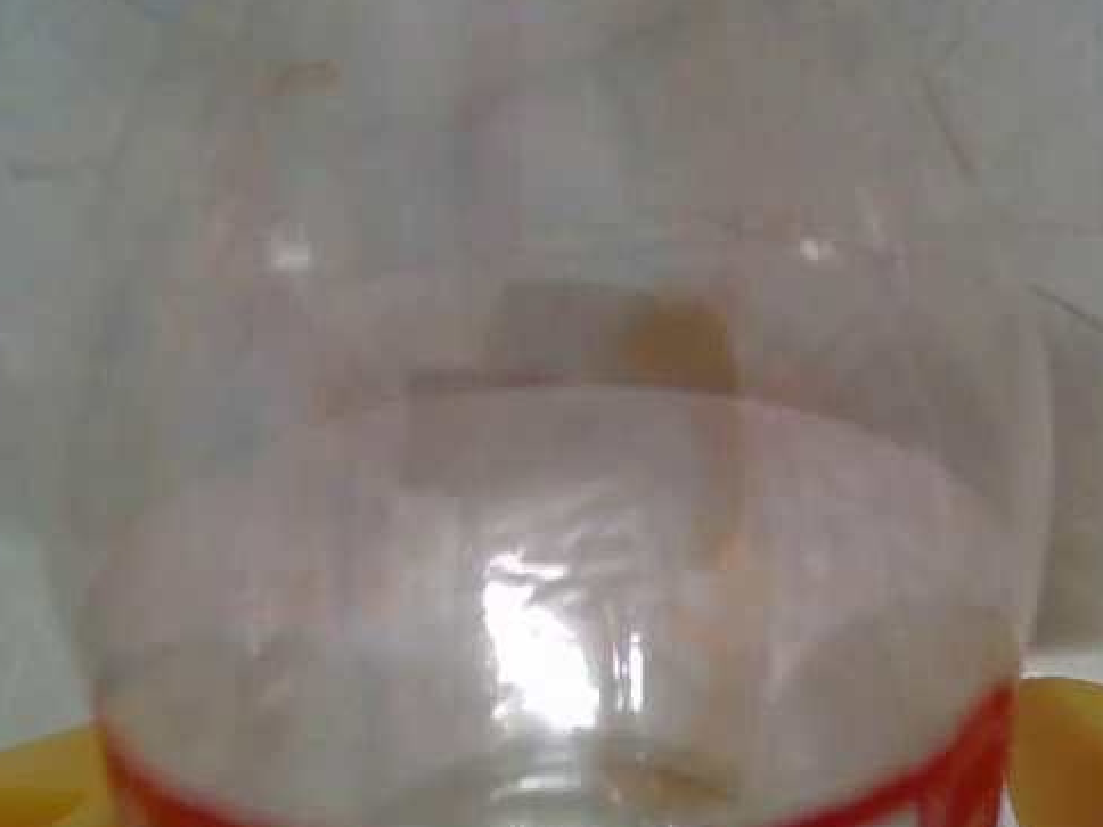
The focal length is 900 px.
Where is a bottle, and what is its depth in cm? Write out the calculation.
Position in the image: (550, 490)
Edge pixels: (64, 387), (1044, 387)
Apparent size = 1044 - 64 = 980 px
Real size ≈ 10.7 cm
Distance from the camera = focal length · real size / apparent size = 900 · 10.7 / 980 = 9.8 cm
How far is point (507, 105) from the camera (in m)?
0.09
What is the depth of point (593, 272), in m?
0.09
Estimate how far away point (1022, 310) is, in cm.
8.8
